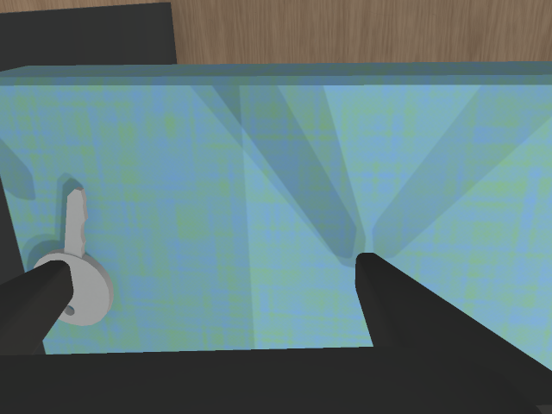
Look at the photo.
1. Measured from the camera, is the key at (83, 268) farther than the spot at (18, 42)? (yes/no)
no
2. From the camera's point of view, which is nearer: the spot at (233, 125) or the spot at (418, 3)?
the spot at (233, 125)
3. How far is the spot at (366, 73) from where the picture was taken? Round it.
13 cm
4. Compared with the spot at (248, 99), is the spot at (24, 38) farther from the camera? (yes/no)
yes
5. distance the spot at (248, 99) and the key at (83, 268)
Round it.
8 cm
